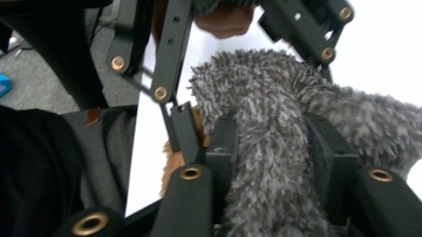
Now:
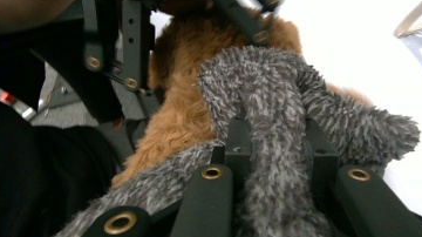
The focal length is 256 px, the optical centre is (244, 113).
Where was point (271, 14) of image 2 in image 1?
moved
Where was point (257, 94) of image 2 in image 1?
moved
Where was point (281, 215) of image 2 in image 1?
moved
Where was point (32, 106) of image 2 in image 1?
[0, 45]
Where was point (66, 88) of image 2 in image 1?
hidden
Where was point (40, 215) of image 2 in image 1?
out of view
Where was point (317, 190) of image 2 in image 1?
on the gripper
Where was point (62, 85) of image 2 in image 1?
hidden
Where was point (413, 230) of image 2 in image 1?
on the gripper
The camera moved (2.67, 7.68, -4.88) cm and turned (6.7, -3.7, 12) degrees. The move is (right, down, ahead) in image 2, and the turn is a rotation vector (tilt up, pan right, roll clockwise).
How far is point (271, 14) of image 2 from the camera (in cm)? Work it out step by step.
In image 1: it moved, so can't triangulate
Depth by eye ≈ 16.1 cm
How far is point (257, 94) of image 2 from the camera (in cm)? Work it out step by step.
In image 1: it moved, so can't triangulate
Depth by eye ≈ 10.0 cm
